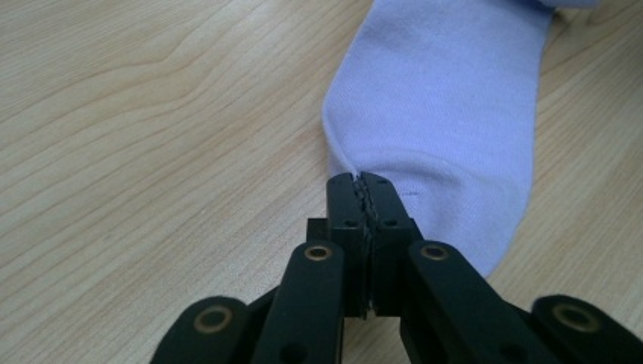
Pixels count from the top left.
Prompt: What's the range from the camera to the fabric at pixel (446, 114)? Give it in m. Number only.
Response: 0.121

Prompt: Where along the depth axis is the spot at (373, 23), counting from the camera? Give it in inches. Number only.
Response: 5.3

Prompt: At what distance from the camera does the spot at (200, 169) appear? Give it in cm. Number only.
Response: 12.3

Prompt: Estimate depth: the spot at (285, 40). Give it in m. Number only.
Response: 0.153

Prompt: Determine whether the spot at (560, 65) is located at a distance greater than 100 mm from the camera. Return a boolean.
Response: true

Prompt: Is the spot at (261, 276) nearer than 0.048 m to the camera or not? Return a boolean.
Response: false

